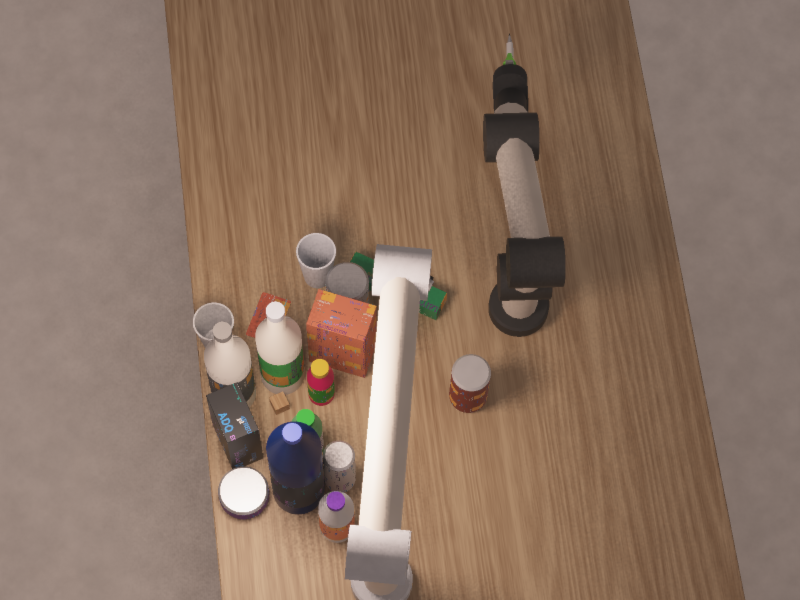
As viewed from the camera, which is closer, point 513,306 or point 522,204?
point 522,204

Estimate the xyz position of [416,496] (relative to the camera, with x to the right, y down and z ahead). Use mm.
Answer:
(28, 333, 3384)

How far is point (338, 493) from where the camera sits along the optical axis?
3.225 m

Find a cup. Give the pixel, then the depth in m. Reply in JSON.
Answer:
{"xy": [316, 258], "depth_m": 3.518}

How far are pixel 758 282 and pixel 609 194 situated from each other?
90.5 centimetres

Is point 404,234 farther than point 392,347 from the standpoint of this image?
Yes

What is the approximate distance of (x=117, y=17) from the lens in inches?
181.74

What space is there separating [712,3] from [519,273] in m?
1.737

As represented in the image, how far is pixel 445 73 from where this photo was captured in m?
3.687

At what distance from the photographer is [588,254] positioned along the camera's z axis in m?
3.555

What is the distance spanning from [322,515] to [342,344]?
11.48 inches

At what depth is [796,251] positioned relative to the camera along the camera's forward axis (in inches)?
174.04

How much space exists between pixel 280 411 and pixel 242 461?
0.382ft

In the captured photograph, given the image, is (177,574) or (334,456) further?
(177,574)

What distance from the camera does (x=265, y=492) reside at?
10.979 feet

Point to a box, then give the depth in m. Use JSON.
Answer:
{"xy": [342, 332], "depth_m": 3.299}

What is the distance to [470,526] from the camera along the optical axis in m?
3.366

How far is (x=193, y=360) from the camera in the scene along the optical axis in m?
4.304

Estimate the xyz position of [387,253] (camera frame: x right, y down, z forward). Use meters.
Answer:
(-0.019, -0.070, 3.015)
